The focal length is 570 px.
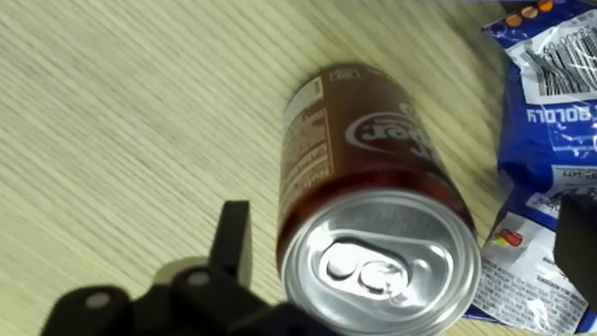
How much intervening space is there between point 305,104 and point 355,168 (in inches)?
2.56

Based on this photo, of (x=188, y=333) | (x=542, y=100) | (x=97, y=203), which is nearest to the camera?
(x=188, y=333)

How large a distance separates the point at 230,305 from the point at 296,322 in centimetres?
1.6

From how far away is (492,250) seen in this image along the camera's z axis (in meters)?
0.22

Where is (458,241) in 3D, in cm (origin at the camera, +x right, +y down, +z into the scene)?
(4.2, 1.9, 14.9)

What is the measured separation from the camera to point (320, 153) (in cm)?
16.7

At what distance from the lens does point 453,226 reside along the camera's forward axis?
14.7cm

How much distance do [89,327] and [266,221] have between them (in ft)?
0.57

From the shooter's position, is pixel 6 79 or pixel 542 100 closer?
pixel 542 100

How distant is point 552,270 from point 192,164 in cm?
15.4

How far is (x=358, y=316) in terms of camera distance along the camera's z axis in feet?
0.53

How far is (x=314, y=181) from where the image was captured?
15.5cm

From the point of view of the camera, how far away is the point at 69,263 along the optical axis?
0.915 feet

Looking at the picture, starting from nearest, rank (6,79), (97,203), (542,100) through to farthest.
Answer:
(542,100), (6,79), (97,203)

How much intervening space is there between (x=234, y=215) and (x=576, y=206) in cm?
9.0

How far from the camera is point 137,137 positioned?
24.9cm

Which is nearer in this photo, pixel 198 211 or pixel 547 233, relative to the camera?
pixel 547 233

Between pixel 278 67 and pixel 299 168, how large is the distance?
0.08 metres

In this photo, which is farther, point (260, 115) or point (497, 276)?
point (260, 115)

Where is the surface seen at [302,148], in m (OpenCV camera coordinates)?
(0.001, -0.006, 0.180)

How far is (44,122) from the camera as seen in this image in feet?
0.80

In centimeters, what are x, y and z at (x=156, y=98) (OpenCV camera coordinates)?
(-6.0, -3.0, 24.1)

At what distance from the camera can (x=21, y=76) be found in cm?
23.5
